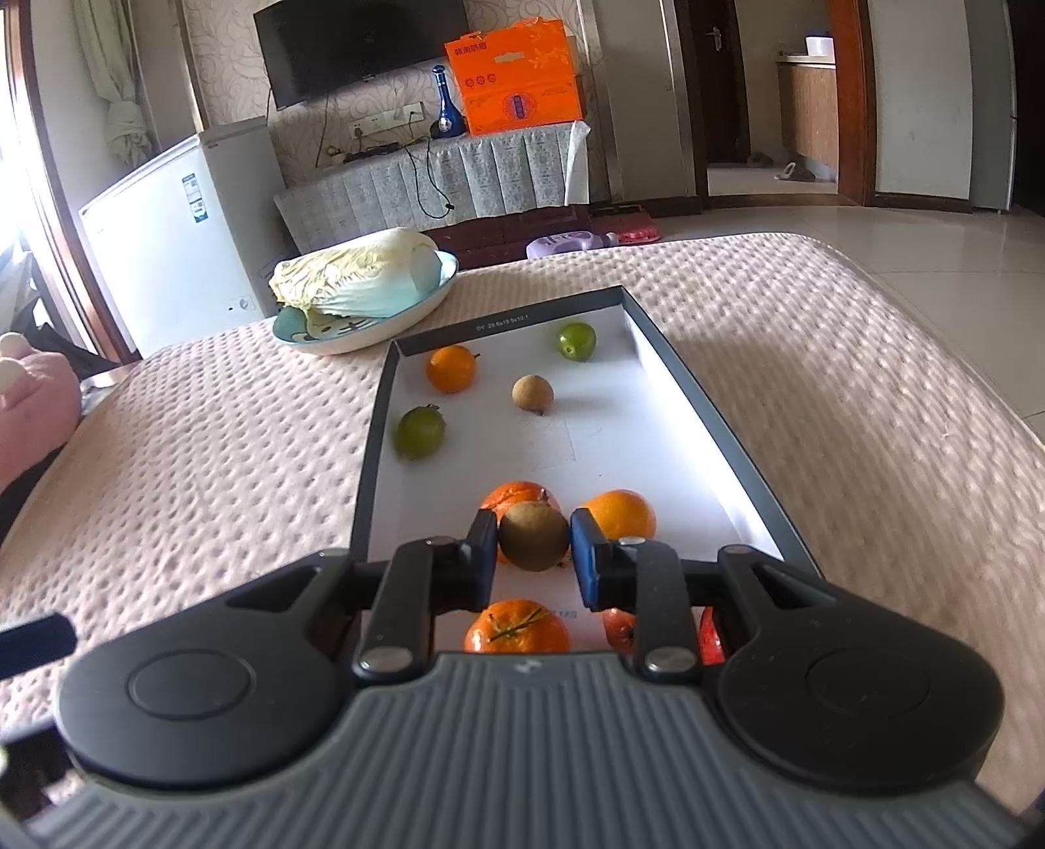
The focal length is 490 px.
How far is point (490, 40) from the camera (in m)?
1.252
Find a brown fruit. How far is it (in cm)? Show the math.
Pixel: (535, 531)
Opposite edges: (533, 501), (533, 571)
Size in the image = 571 − 501 = 70 px
Physical size ≈ 1.9 cm
Depth = focal length × physical size ÷ size in the image = 490 × 1.9 ÷ 70 = 13.3 cm
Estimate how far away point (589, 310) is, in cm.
34.3
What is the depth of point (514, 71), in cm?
133.4
